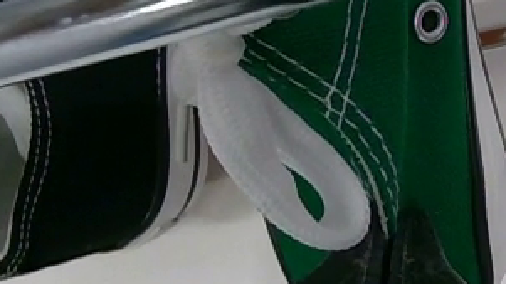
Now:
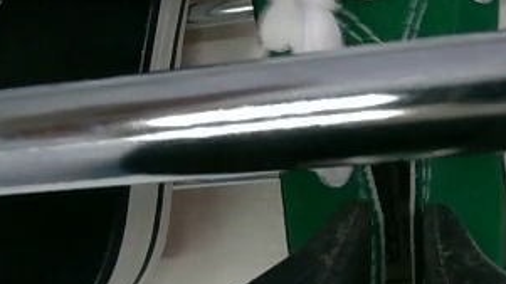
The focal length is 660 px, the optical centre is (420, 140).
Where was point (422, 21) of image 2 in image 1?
out of view
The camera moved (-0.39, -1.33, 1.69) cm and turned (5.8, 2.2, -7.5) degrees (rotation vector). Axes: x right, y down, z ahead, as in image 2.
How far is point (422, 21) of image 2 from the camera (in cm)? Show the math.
Match in image 1: out of view, so can't triangulate
Depth by eye ≈ 16.5 cm
